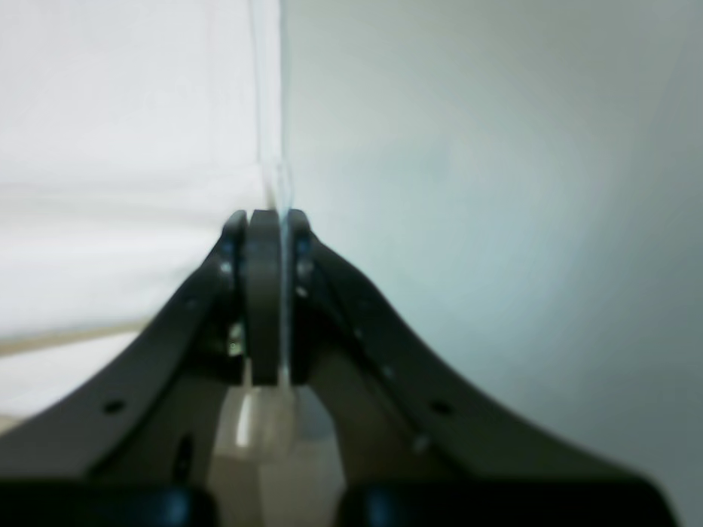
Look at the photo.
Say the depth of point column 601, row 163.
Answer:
0.155 m.
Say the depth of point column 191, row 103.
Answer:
0.138 m.
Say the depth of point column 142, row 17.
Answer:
0.140 m.
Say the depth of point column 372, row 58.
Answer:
0.150 m.
